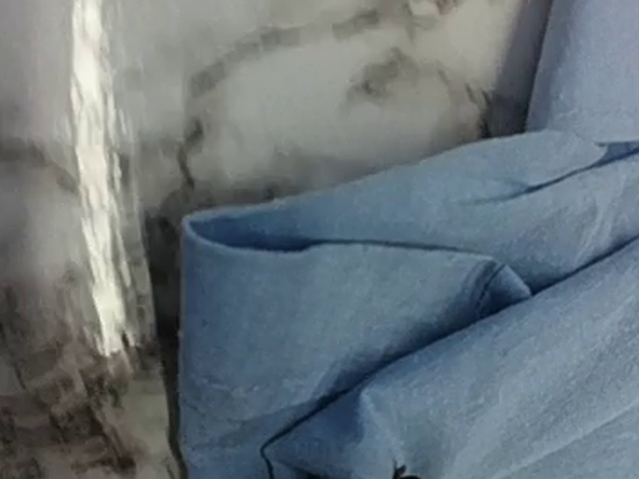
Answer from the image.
Judging by eye, the surface at (380, 147) is 104 millimeters from the camera.
Judging by eye, the surface at (48, 19) is 76 millimeters from the camera.
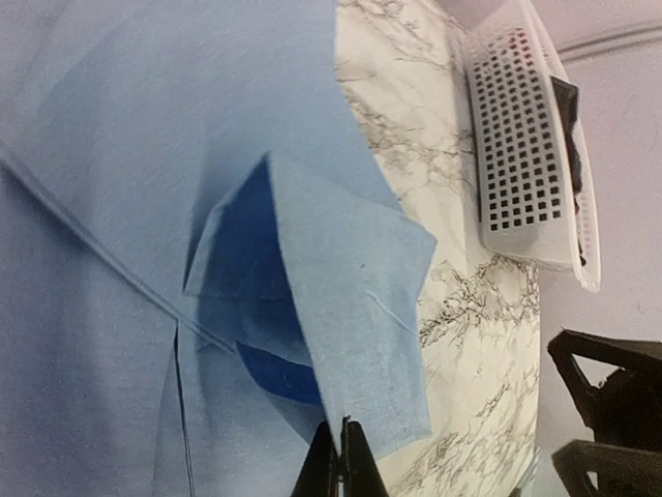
Judging by eye, the surface at (322, 458) is 71 millimeters from the camera.
Judging by eye, the surface at (454, 322) is 289 millimeters from the camera.
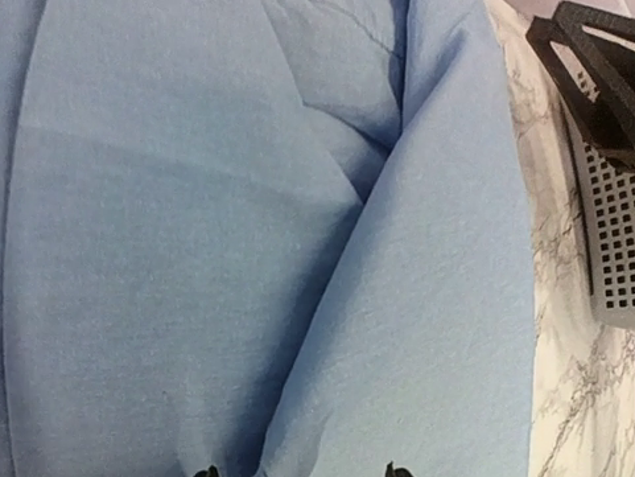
Judging by eye, the surface at (128, 54) is 91 millimeters from the camera.
Judging by eye, the surface at (313, 397) is 122 millimeters from the camera.
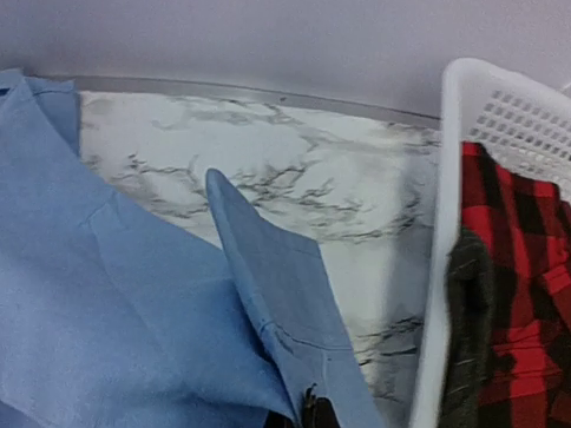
Judging by eye, the surface at (484, 11) is 277 millimeters from the camera.
Judging by eye, the surface at (182, 46) is 340 millimeters from the camera.
